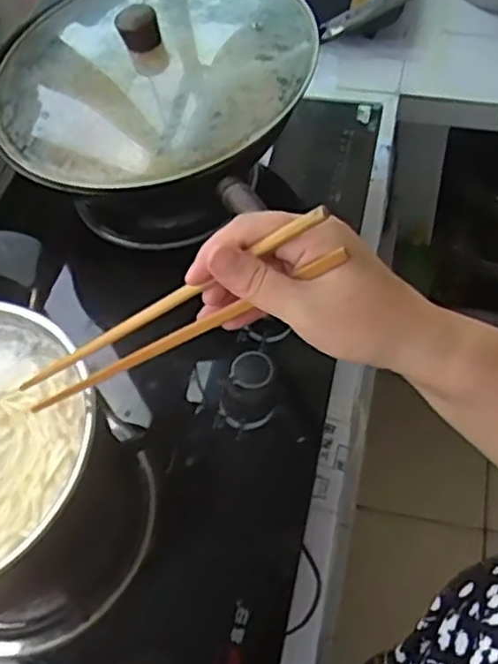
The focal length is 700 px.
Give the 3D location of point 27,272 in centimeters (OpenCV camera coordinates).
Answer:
(-16.3, -4.4, 52.5)

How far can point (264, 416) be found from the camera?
25.32 inches

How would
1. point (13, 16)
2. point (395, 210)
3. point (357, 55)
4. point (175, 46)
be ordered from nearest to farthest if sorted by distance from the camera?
point (13, 16) → point (175, 46) → point (357, 55) → point (395, 210)

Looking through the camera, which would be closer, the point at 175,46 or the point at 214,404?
the point at 214,404

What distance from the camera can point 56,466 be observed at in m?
0.482

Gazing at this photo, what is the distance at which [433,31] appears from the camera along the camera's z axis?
1.043 metres

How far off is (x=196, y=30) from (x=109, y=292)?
1.206 ft

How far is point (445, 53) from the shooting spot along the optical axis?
3.452ft

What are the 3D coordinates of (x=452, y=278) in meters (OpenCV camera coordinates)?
(0.460, -0.120, 1.554)

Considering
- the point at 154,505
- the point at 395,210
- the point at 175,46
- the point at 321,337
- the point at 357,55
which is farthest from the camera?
the point at 395,210

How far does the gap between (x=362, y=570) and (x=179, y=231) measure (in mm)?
880

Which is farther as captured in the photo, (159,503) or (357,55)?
(357,55)

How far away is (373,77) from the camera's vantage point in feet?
3.392

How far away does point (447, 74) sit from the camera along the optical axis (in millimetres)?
1055

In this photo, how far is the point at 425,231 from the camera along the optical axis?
1.334 metres

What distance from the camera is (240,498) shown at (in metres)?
0.629

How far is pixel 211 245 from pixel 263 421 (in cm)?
32.5

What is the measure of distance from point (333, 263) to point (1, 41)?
2.121 ft

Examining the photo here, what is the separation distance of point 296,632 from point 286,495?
0.382 ft

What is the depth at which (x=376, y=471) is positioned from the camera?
1.347 meters

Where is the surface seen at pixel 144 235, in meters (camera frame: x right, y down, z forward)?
(-0.114, -0.106, 0.767)

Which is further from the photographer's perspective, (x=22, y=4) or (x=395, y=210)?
(x=395, y=210)
